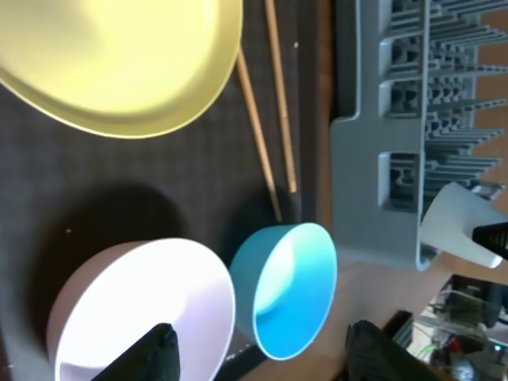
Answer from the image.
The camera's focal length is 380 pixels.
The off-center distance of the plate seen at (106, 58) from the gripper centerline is 9.0cm left.
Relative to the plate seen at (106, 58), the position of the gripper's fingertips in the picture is lower.
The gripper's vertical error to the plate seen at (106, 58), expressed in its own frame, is 5.5cm up.
